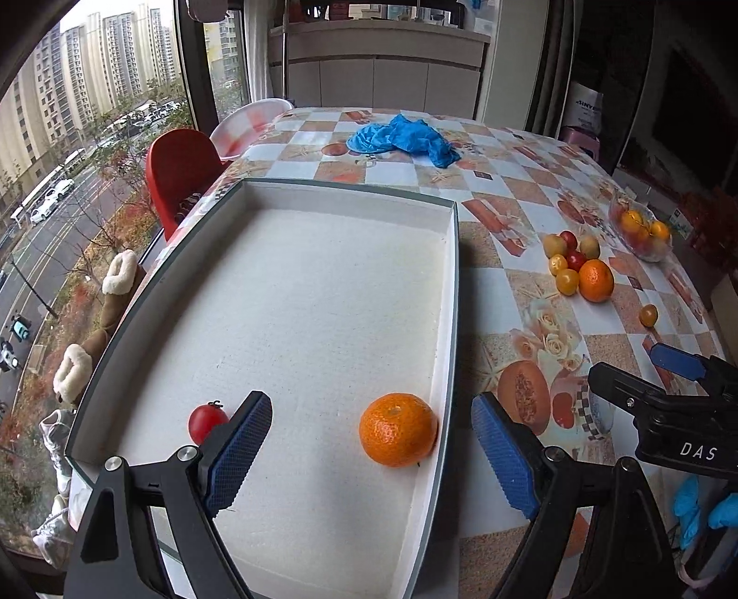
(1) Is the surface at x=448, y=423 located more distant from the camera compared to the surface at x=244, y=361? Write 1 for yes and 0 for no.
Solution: 0
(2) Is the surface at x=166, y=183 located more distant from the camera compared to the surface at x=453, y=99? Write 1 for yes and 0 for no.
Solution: 0
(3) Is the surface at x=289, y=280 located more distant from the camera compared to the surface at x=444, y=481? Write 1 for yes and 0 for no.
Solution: 1
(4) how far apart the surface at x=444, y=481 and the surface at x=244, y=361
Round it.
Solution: approx 14 cm
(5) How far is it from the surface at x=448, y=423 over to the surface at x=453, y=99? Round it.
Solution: About 171 cm, straight-line.
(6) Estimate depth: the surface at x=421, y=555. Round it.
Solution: I'd say 8 cm.
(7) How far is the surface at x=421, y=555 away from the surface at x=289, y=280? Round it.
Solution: approx 19 cm
